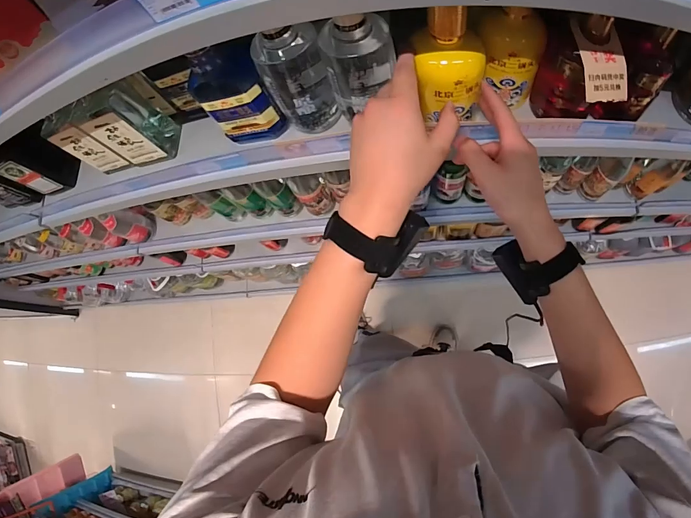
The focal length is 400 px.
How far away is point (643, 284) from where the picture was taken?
1.294 m

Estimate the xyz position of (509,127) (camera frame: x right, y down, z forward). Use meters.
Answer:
(0.156, -0.130, 0.346)

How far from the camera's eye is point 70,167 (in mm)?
561

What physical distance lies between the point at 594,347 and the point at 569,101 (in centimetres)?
28.0

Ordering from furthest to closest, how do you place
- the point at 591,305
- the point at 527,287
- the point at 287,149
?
the point at 287,149 > the point at 527,287 > the point at 591,305

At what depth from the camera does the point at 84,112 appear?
40.0 centimetres

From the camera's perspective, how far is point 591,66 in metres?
0.299

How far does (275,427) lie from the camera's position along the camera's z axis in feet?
1.023

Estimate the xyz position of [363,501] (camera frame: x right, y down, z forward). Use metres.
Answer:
(0.007, 0.140, 0.198)

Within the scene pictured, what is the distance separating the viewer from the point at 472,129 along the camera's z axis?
430 millimetres

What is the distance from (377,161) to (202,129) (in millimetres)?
340

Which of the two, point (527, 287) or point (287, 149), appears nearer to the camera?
point (527, 287)

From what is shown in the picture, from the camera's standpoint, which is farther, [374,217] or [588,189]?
[588,189]

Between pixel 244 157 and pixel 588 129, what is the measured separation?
1.426 ft

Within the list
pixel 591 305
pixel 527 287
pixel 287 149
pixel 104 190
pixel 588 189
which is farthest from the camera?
pixel 588 189

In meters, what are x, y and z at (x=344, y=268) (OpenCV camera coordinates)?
(-0.001, 0.008, 0.342)

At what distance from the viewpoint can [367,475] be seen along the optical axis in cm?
21.9

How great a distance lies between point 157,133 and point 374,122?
370 millimetres

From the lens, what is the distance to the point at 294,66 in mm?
379

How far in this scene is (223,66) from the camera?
37.5cm

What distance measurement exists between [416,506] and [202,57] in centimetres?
43.3

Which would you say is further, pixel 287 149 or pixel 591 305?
pixel 287 149

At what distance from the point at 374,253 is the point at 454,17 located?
22.9 cm
